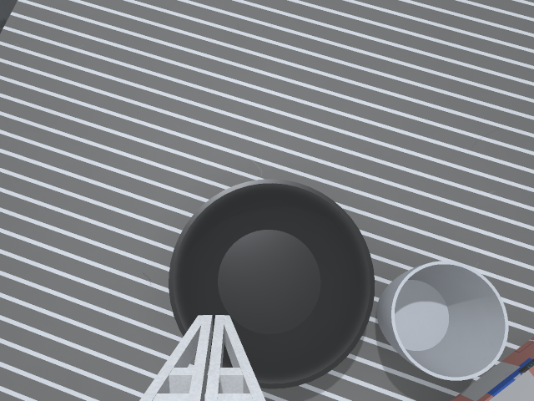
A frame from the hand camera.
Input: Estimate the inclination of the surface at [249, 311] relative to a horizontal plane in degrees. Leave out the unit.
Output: 0
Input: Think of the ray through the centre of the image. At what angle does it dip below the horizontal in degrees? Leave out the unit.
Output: 77
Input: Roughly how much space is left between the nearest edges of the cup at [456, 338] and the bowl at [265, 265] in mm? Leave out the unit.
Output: 6
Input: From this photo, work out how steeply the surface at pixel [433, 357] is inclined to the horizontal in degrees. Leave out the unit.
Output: 80
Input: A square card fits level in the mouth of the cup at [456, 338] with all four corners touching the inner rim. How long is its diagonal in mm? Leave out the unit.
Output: 54
